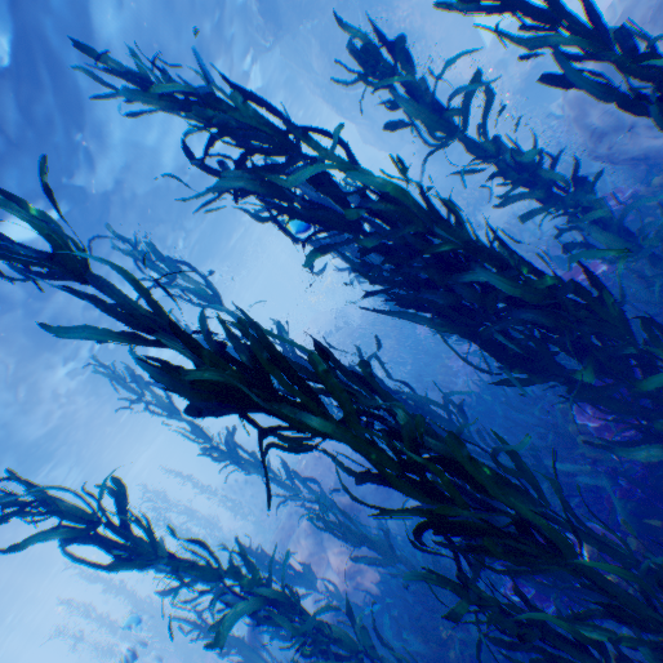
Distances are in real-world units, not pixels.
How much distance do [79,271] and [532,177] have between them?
499 centimetres

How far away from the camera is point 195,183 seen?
19686mm

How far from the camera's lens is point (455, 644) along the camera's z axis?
5705mm

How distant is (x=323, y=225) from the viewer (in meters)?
4.15

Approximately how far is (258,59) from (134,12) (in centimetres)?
979

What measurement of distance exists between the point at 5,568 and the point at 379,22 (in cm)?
3665

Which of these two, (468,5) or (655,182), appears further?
(655,182)

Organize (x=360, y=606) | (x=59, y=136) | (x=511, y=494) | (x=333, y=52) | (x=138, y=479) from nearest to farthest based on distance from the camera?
(x=511, y=494) → (x=360, y=606) → (x=59, y=136) → (x=333, y=52) → (x=138, y=479)

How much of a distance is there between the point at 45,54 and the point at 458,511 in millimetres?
11538

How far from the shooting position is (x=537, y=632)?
309cm

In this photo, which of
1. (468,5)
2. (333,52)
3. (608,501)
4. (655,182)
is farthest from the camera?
(333,52)

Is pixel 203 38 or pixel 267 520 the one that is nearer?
pixel 203 38

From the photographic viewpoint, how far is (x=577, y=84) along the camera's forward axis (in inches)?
143

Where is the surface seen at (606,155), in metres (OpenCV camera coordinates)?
(5.17, -3.34, 8.12)

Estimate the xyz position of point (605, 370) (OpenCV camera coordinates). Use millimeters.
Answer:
(2693, 387, 4285)

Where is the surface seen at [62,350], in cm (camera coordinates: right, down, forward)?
(-1106, 76, 1622)

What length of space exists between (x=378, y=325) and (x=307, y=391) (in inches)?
638

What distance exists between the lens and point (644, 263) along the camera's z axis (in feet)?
20.8

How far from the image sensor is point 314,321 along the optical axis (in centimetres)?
3359

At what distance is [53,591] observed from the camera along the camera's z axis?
43289 mm

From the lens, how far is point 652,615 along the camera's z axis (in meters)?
2.95

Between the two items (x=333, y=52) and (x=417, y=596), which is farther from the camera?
(x=333, y=52)

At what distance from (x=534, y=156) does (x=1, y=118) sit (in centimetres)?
1026
